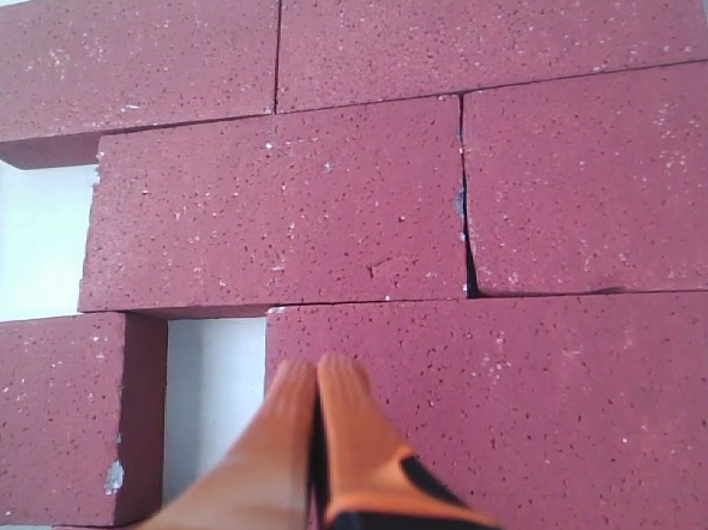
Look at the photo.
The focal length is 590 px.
does the gripper need to shift right to line up with the brick seen at <53, 401>
Return a boolean.

False

how far away is the brick seen at <53, 401> from the camera in this shot
(in mm)

~359 mm

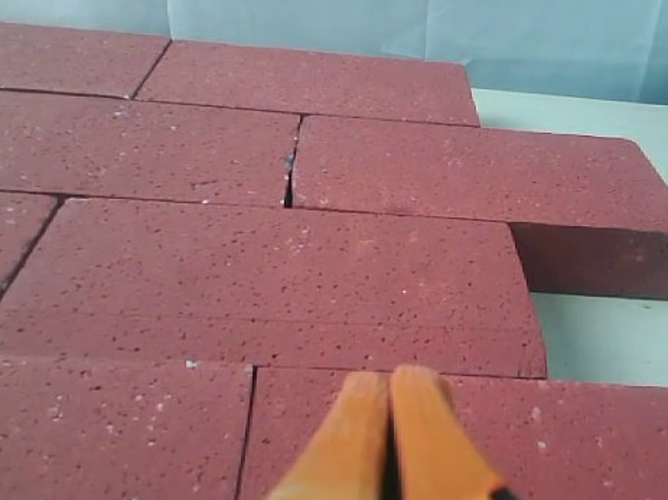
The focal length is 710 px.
does the gripper need to shift right to line up with the brick seen at <598, 224>
Return a boolean.

True

how far away is the brick seen at <598, 224> from the camera in this shot
(in mm)

~407 mm

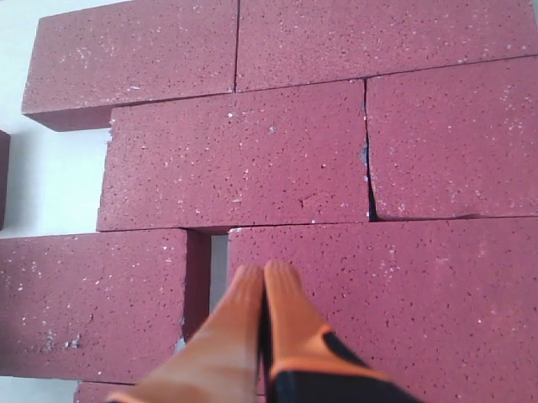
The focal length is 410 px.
does the gripper need to shift right to line up with the brick seen at <432, 300>
Return a boolean.

True

how far away is the brick seen at <432, 300> from the camera in this shot
(in mm)

~280 mm

